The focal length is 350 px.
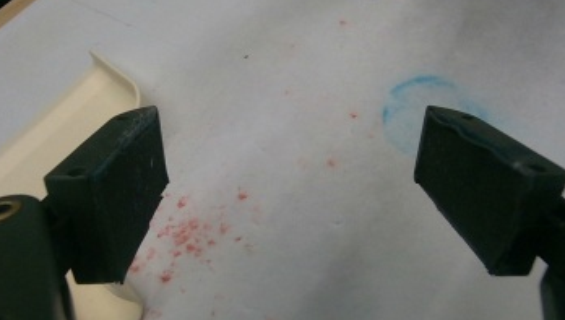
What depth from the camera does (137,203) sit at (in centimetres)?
8.9

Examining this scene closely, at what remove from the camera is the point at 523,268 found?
7.9cm

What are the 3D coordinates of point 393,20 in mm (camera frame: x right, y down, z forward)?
(65, -82, 206)

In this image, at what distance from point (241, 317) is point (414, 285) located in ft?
0.227

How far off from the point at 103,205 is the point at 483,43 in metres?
0.192

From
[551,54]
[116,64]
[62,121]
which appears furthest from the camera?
[116,64]

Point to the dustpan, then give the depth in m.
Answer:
(33, 147), 0.226 m

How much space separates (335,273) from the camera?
0.143m

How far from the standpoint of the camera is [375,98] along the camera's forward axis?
18.2 cm

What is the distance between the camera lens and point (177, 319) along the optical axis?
14.9cm

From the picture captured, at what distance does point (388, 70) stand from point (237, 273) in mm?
128

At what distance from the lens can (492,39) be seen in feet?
0.598

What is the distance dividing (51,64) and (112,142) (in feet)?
0.827

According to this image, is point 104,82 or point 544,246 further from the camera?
point 104,82

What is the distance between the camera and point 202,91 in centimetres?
21.6

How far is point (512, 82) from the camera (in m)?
0.167

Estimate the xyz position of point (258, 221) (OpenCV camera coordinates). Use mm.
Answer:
(-11, 28, 163)

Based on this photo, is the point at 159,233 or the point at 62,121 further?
the point at 62,121
